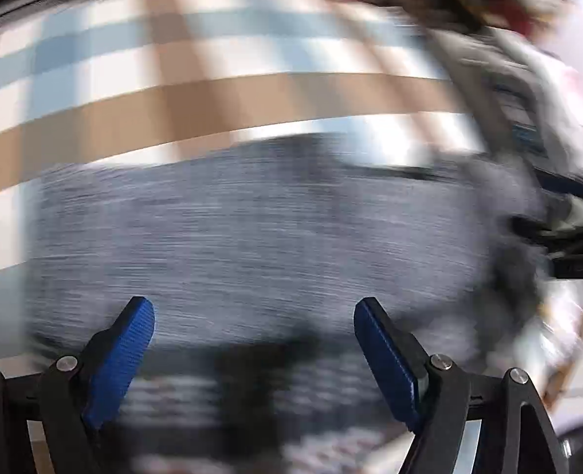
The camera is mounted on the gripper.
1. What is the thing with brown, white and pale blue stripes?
It is a striped cloth spread out under the other fabric.
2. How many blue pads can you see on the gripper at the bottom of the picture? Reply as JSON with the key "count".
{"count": 2}
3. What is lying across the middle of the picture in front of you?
A piece of dark grey fabric
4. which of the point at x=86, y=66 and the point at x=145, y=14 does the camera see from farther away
point at x=145, y=14
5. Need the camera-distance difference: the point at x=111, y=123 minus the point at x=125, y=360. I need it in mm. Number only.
90
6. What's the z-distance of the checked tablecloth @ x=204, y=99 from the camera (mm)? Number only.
203
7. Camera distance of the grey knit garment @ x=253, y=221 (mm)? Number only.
183
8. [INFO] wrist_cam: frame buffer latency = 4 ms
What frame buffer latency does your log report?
4 ms
